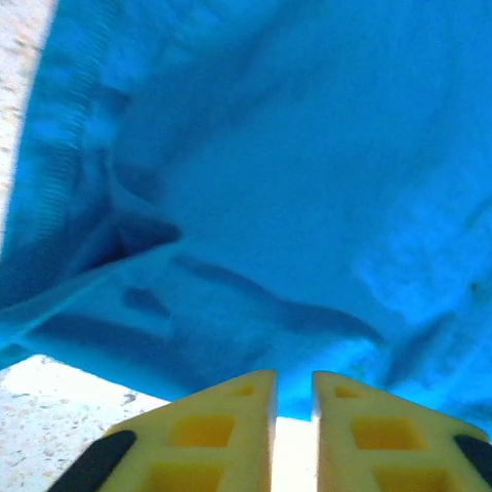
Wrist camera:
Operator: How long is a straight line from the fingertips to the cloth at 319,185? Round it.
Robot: Approx. 5 inches
